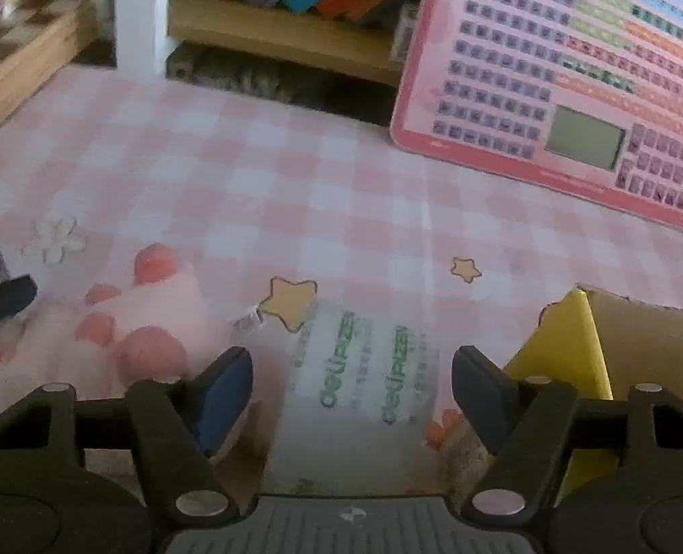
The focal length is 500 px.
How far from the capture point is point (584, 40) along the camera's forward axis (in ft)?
1.069

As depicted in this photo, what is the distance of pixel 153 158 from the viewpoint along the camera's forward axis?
30.9cm

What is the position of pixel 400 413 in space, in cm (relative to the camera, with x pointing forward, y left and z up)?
(14.5, -1.7, -4.1)

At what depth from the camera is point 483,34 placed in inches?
12.90

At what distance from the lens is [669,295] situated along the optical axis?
33.3cm

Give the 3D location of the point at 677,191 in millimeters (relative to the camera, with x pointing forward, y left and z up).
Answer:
(376, -302, 71)

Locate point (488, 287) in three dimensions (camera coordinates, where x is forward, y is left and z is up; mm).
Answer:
(297, -89, -7)

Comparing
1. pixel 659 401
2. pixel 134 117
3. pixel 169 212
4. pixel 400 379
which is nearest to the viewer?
pixel 659 401

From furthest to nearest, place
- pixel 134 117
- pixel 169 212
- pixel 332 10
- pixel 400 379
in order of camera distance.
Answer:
pixel 332 10, pixel 134 117, pixel 169 212, pixel 400 379

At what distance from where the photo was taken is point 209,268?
26.4cm

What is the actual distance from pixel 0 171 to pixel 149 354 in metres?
0.234

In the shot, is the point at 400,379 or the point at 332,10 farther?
the point at 332,10

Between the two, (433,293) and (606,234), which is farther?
(606,234)

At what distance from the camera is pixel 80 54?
384 mm

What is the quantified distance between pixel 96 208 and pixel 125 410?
0.225 m

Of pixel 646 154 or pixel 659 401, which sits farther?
pixel 646 154

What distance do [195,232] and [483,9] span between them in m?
0.255

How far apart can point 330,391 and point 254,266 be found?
0.455ft

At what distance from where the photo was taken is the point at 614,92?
34.2cm

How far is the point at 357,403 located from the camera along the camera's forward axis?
0.476 ft

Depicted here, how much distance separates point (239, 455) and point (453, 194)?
0.233 m

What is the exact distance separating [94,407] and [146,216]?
0.701 ft

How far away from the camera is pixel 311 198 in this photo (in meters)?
0.315
